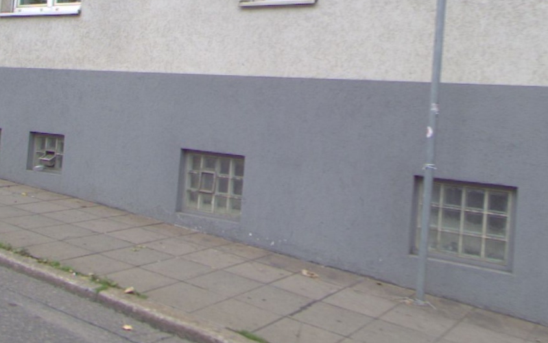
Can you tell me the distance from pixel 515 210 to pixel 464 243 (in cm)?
54

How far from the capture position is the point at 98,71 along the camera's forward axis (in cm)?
809

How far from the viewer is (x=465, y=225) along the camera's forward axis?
18.7ft

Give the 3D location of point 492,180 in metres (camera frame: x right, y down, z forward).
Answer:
(1.89, 0.07, 5.51)

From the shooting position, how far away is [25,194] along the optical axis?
8234mm

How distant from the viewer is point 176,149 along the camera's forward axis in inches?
290

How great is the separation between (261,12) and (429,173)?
2552 millimetres

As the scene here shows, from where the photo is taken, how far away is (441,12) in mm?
5395

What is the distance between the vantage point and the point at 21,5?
30.3 feet

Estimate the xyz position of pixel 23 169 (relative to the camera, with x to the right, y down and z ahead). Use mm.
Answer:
(-3396, -43, 8817)

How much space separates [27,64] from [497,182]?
6433mm

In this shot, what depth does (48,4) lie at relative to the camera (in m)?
8.79

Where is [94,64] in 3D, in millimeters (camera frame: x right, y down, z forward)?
(-2287, -1311, 8122)

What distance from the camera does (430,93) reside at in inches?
228

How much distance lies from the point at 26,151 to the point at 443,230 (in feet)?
18.9

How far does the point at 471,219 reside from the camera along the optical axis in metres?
5.73
